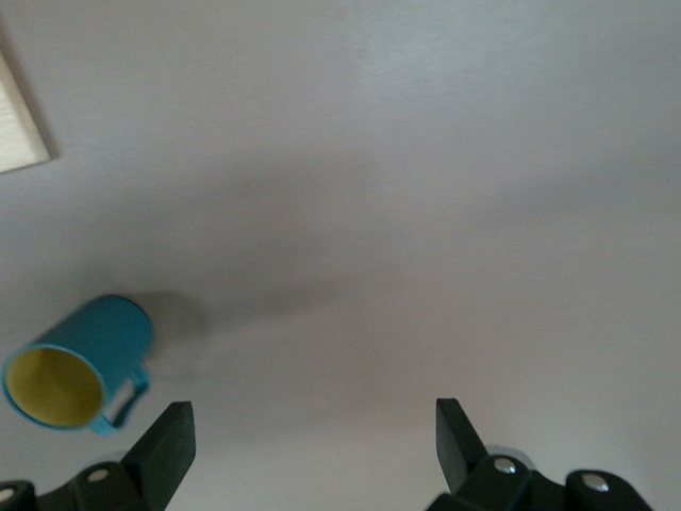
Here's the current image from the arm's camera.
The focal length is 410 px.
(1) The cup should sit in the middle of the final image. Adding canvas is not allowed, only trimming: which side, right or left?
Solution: right
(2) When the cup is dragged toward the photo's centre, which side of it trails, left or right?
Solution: left
